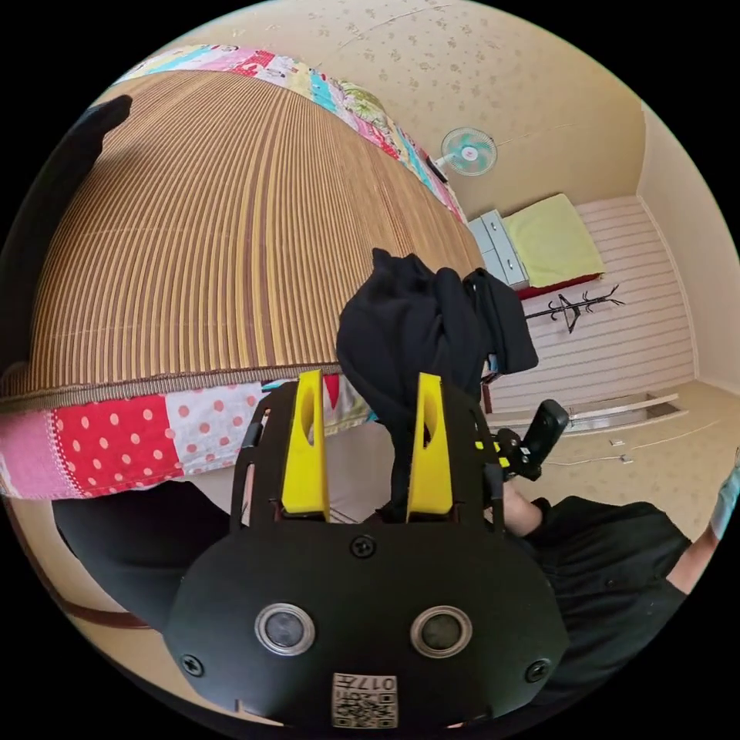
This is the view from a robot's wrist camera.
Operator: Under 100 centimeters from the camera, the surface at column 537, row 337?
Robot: no
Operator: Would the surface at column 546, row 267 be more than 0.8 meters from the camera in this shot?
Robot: yes
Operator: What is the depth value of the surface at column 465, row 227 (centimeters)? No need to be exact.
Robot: 123 centimeters
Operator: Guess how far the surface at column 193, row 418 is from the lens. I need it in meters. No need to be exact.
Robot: 0.16 meters
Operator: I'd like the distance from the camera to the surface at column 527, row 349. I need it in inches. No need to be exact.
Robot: 31 inches
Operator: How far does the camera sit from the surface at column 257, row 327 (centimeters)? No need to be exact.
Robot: 21 centimeters
